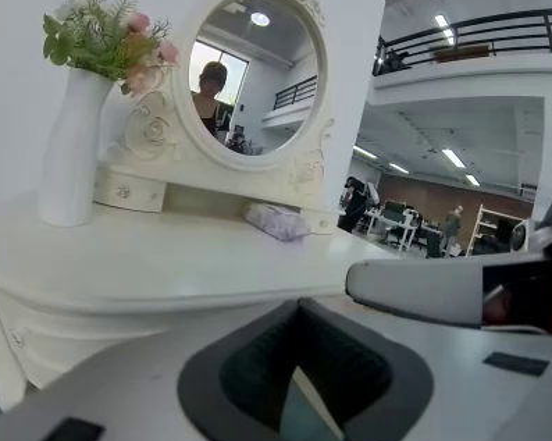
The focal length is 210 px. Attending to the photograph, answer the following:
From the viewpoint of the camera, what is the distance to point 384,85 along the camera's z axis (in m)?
2.42

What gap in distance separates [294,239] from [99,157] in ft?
1.79

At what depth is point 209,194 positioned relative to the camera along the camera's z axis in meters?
0.55

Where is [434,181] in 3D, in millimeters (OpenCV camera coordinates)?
(4166, -917, 4572)

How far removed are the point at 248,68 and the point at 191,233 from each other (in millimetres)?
509

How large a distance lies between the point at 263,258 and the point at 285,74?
0.59 m

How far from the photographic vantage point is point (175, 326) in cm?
23.2

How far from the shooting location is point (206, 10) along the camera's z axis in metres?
0.40

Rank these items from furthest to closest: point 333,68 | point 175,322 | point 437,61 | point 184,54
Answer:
point 437,61
point 333,68
point 184,54
point 175,322

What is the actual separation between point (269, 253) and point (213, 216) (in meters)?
0.22

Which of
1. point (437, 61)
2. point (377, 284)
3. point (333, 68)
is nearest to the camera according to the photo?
point (377, 284)

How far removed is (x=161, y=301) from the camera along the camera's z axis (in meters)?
0.21

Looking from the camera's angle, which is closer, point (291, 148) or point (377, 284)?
point (377, 284)

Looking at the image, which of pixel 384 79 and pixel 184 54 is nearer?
pixel 184 54

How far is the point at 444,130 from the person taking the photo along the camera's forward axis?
2.83m

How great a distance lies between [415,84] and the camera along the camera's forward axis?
2036 mm

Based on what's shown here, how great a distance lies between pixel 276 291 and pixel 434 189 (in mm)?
5997

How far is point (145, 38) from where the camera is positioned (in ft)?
0.70

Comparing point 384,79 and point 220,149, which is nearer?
point 220,149

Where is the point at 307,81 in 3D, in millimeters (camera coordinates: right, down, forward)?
(109, -493, 637)

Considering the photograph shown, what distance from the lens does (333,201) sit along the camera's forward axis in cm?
84.0

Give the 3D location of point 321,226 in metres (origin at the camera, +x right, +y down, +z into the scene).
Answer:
(0.147, 0.019, 0.665)

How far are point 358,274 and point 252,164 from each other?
555 millimetres
